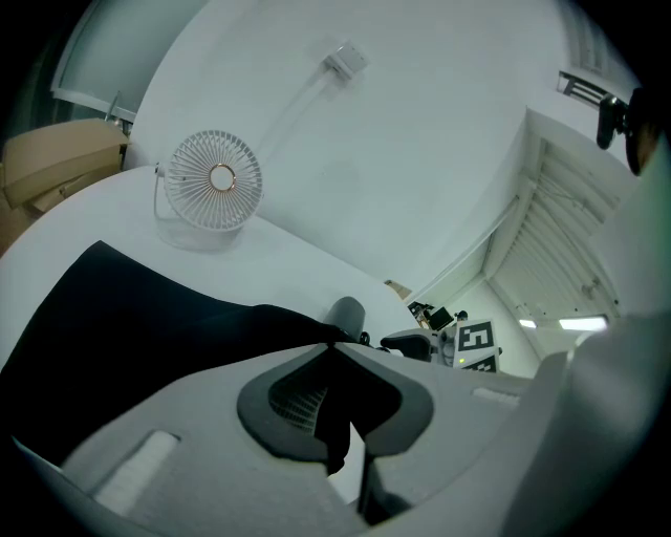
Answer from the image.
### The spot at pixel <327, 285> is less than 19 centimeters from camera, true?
no

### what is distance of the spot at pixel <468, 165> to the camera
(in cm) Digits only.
60.6

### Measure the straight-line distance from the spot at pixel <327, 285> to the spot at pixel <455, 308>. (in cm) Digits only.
398.4

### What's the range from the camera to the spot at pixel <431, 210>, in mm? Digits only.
757

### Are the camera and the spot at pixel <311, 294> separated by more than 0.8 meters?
no

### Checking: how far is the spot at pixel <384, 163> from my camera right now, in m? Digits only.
0.499

